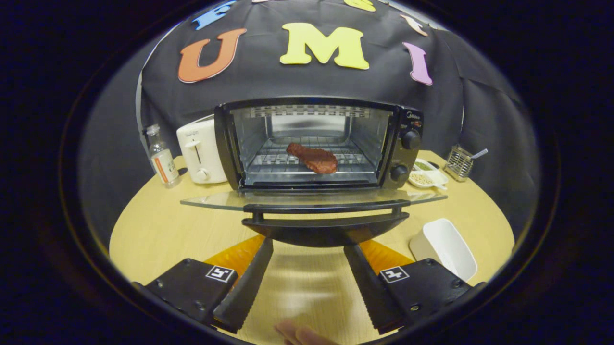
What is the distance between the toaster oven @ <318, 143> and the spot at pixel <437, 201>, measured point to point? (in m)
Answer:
That's roughly 0.368 m.
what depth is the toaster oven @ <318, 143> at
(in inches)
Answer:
Close to 16.8 in.
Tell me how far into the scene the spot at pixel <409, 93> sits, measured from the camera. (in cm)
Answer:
About 49.7 cm.
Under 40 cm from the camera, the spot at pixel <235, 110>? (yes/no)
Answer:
yes
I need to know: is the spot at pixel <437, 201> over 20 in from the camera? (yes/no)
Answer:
no
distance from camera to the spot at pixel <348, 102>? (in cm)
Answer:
The spot at pixel <348, 102> sits about 19.8 cm away.
